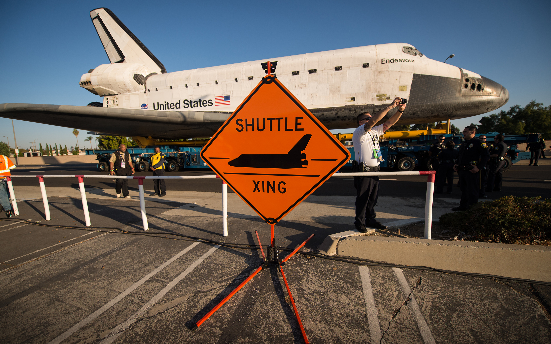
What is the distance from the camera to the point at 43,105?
12.8 metres

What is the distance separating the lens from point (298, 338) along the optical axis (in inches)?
68.5

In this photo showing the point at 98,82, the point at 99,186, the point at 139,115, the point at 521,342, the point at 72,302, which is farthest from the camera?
the point at 98,82

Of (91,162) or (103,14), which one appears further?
(91,162)

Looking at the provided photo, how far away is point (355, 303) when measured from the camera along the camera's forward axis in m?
2.10

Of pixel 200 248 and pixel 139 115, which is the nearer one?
pixel 200 248

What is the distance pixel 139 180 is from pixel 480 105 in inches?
594

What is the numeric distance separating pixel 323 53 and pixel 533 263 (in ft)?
40.1

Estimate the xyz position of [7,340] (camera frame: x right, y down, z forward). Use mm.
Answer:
(-2156, 1357, 1781)

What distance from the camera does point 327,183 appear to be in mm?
9922

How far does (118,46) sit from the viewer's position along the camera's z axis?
18.2 meters

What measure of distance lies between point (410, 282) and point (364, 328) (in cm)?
94

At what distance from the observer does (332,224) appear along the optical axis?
14.1ft

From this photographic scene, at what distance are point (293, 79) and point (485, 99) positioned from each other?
975 centimetres

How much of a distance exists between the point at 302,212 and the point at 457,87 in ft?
37.4

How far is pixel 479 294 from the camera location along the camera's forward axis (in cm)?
217

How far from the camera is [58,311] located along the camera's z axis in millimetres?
2098

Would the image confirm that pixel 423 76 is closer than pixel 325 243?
No

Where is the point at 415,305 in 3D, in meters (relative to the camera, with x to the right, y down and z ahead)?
(1.30, 1.24, 2.05)

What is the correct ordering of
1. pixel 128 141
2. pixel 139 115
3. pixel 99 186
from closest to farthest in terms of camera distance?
1. pixel 99 186
2. pixel 139 115
3. pixel 128 141

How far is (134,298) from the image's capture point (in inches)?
88.4

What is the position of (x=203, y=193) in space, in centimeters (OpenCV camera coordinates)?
(-266, 79, 821)

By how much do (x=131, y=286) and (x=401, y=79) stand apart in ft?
43.3
